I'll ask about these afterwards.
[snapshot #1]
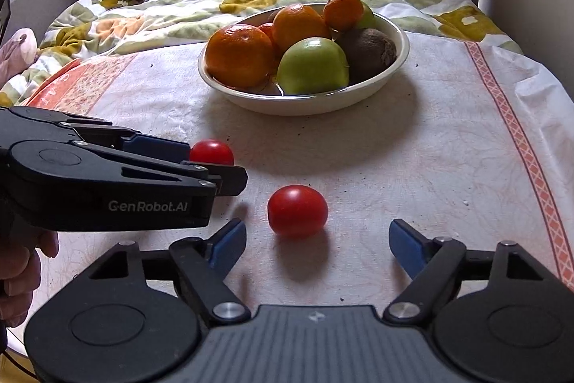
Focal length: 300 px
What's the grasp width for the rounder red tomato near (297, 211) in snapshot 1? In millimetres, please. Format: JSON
{"result_mm": 34}
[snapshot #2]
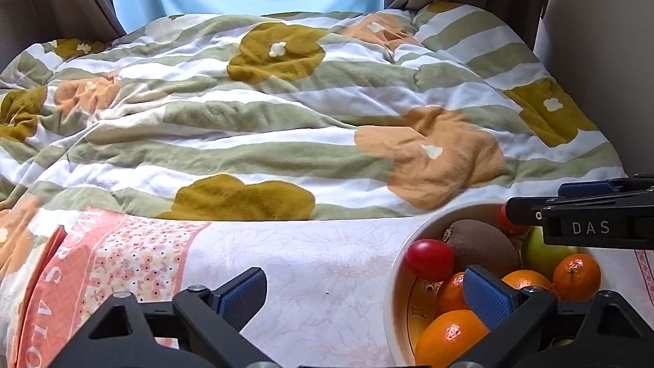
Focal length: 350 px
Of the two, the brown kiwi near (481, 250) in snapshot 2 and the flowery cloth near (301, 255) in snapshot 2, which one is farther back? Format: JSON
{"result": "flowery cloth"}
